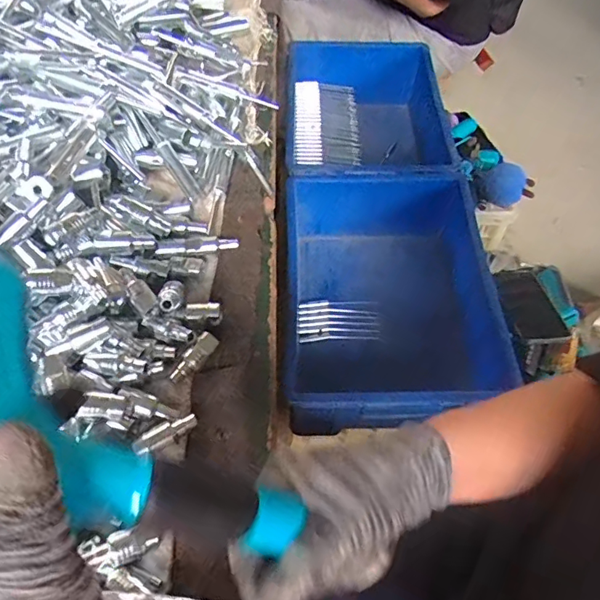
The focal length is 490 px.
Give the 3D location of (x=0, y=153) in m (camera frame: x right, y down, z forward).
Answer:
(-0.271, -0.133, 0.443)

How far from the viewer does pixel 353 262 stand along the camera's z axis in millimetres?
892

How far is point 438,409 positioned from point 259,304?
0.278 m

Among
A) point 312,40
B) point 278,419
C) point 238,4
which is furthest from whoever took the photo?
point 312,40

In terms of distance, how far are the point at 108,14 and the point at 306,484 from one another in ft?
1.896

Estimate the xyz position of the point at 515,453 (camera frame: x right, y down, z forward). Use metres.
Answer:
(0.143, 0.102, 0.325)

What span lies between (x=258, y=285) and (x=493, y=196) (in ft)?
2.080

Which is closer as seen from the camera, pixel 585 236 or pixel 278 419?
pixel 278 419

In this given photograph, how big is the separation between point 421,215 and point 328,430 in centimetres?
40.2

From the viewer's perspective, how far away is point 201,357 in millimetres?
420

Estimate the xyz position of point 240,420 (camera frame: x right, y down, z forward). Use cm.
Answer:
(-5.0, 10.0, 40.8)

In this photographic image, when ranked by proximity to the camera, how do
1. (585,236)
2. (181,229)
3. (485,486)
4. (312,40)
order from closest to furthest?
(485,486) → (181,229) → (312,40) → (585,236)

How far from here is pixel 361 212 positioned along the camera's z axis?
33.71 inches

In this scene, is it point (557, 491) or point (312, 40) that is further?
point (312, 40)

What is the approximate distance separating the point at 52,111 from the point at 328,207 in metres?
0.482

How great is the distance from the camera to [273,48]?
71.2 cm

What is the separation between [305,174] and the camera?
81.0 cm

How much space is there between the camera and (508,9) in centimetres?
97.9

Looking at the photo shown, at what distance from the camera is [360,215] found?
0.861m

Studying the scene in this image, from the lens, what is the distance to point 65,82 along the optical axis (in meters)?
0.485

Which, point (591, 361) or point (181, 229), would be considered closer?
point (591, 361)

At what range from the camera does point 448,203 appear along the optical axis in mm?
816

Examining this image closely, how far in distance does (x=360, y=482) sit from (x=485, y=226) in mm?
826
